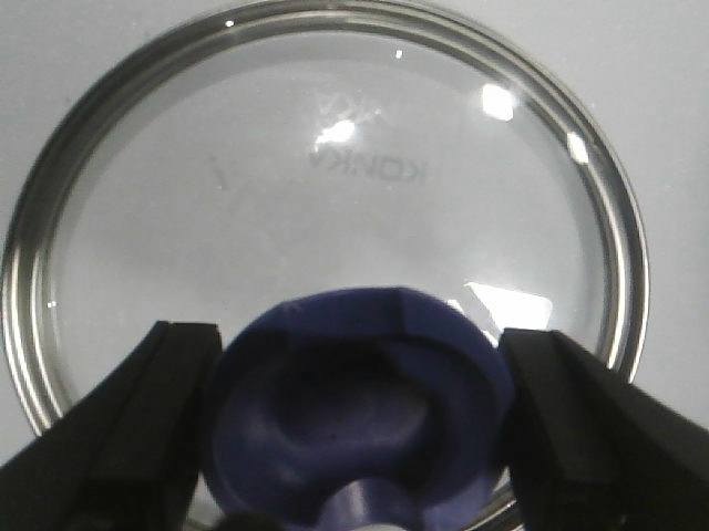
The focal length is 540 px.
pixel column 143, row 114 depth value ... 14.4 cm.
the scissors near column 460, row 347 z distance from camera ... Not in view.
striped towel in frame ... No.
